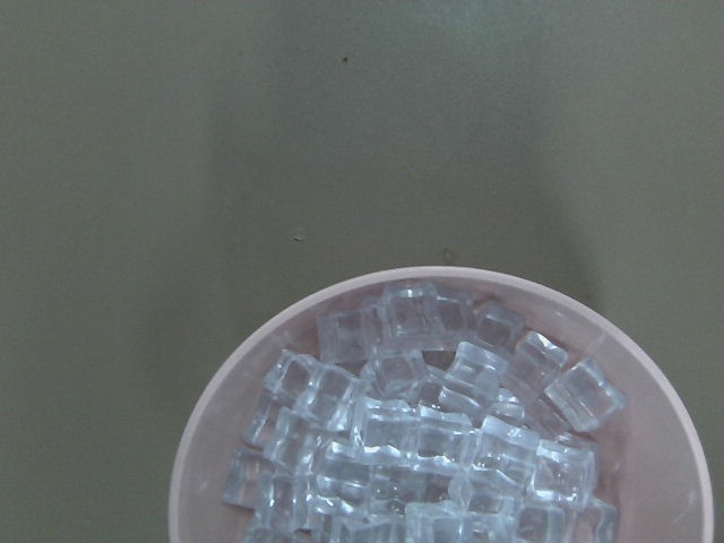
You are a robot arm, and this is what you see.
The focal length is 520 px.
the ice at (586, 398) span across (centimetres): 2.4
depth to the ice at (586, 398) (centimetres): 22.4
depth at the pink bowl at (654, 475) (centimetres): 21.0
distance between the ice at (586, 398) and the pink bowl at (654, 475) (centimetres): 3.8
